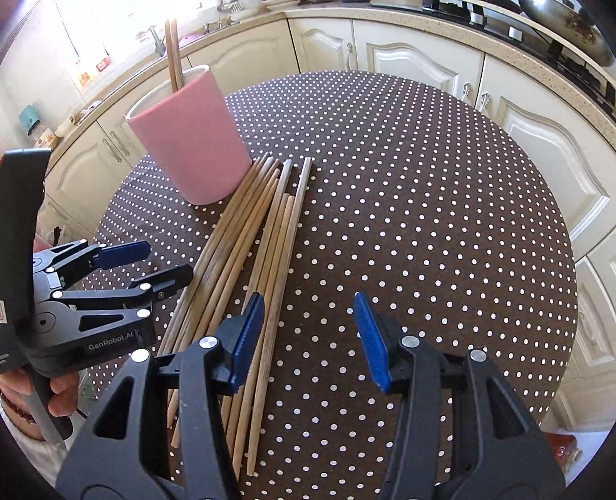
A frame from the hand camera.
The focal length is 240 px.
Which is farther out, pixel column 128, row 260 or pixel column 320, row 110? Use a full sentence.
Of pixel column 128, row 260 and pixel column 320, row 110, the one farther from the camera is pixel column 320, row 110.
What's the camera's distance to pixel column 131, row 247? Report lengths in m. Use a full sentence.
Seen from the camera, pixel column 131, row 247 lies at a depth of 0.156 meters.
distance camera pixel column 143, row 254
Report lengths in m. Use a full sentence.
Pixel column 143, row 254 has a depth from the camera of 0.170 meters.
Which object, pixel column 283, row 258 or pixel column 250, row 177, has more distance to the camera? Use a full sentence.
Measured from the camera, the farther of pixel column 283, row 258 and pixel column 250, row 177 is pixel column 250, row 177.
